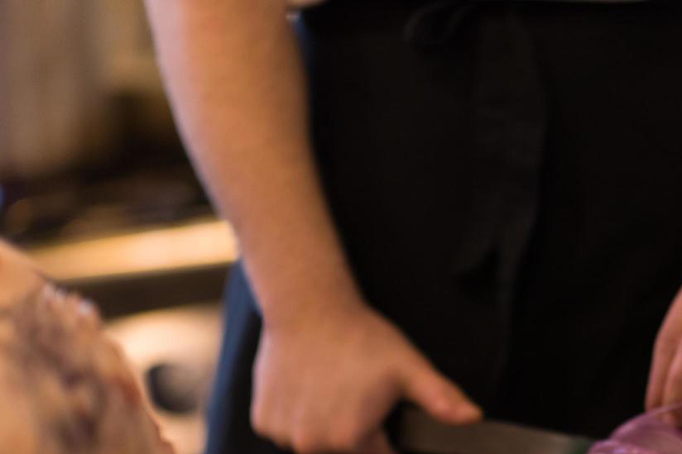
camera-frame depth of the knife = 1.5 meters.
